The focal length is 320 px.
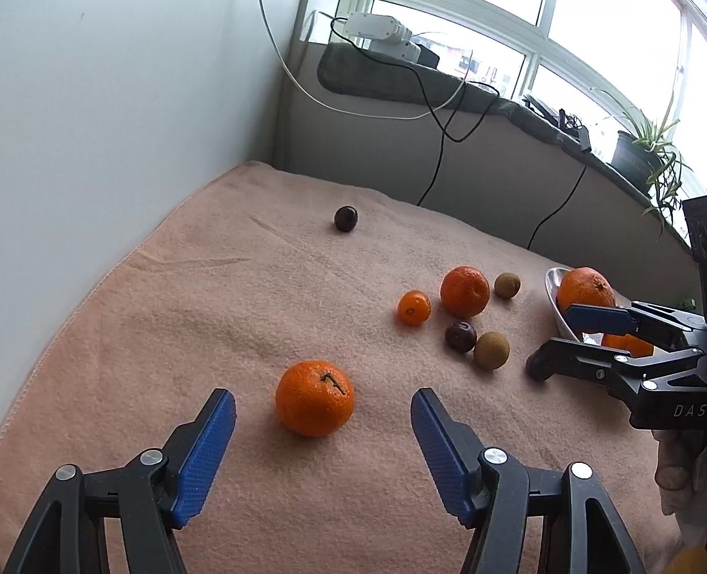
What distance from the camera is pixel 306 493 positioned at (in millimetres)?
117

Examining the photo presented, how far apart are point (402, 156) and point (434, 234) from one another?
21.3 cm

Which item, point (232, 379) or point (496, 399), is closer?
point (232, 379)

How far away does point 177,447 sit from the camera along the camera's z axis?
0.072 meters

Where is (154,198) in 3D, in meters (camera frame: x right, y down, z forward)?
(-0.154, -0.073, 0.208)

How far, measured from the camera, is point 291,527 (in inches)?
4.03

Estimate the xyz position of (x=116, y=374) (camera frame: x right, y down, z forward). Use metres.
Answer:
(-0.124, 0.045, 0.128)

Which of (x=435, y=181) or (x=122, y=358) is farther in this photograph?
(x=435, y=181)

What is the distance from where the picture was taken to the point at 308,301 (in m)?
0.215

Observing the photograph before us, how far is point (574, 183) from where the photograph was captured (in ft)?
1.552

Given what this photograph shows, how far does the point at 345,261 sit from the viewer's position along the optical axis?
264mm

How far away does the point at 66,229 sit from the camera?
0.119 meters

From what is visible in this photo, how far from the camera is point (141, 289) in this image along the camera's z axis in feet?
0.579

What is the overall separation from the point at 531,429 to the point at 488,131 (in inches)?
17.95

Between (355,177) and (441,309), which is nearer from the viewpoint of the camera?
(441,309)

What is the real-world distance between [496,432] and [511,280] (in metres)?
0.160

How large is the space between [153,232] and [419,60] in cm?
48.9

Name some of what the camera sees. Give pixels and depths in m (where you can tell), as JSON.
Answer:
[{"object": "mandarin", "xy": [314, 399], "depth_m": 0.129}, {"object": "white wall", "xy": [71, 121]}, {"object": "potted plant", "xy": [645, 143]}, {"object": "power strip", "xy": [376, 29]}]
